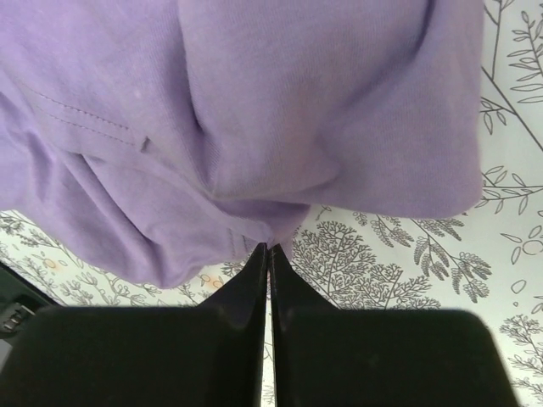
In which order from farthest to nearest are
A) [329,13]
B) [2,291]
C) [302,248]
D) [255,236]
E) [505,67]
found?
[2,291] > [302,248] > [255,236] > [505,67] > [329,13]

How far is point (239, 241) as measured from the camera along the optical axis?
6.66 inches

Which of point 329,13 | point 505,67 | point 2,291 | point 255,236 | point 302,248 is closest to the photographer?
point 329,13

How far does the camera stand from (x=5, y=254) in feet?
0.837

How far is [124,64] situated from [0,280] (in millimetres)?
284

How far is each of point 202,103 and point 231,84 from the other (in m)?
0.012

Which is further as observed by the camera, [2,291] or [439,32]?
[2,291]

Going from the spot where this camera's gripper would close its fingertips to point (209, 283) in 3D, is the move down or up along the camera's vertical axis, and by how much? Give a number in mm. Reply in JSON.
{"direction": "down", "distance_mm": 29}

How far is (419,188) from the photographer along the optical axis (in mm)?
112

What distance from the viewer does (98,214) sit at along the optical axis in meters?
0.172

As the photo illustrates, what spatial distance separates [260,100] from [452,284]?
0.450ft

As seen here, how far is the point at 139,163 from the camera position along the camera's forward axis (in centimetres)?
15.0

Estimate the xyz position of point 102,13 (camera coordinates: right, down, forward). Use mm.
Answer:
(-55, -63, 107)

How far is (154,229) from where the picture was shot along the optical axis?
0.574 feet

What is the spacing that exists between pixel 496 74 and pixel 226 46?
0.091m

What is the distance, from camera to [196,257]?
181 millimetres

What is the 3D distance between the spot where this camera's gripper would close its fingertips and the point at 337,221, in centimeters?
3.7

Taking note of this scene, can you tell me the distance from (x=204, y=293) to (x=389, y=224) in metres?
0.128

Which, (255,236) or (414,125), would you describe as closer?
(414,125)

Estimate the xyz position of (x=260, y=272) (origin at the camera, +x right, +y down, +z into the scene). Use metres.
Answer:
(-0.004, 0.021, 0.106)

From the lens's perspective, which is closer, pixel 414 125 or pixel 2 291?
pixel 414 125

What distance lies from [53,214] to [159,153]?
76 millimetres

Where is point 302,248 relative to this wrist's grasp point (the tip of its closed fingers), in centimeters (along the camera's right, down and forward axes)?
(1.8, 0.2, 2.6)

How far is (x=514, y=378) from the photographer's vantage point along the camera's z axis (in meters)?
0.192

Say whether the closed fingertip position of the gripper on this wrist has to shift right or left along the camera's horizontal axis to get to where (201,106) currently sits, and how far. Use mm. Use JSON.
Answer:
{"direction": "left", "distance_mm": 19}

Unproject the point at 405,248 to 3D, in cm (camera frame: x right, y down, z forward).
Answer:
(6.4, 2.0, 16.0)

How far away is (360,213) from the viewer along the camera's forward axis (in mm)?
155
